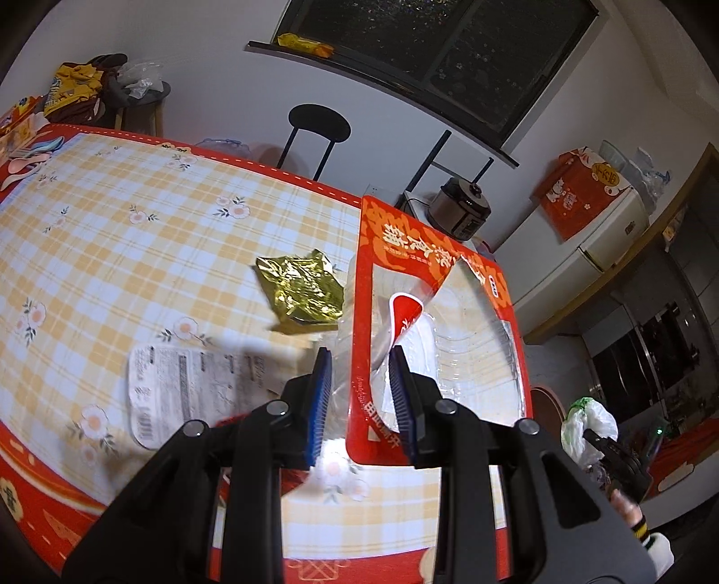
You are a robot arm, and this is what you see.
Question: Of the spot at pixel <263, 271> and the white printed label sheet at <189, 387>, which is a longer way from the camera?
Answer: the spot at pixel <263, 271>

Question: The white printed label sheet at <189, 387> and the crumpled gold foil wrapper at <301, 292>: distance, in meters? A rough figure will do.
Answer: 0.19 meters

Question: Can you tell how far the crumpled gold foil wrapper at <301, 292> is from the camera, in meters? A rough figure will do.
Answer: 0.36 meters

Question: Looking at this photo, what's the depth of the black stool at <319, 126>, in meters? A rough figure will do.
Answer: 0.91 meters

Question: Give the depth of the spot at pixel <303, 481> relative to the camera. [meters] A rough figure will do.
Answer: 0.22 meters

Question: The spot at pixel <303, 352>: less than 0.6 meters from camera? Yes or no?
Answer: yes

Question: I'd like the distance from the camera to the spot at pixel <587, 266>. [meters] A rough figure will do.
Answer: 1.24 meters

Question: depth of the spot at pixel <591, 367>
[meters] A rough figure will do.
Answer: 2.27 meters

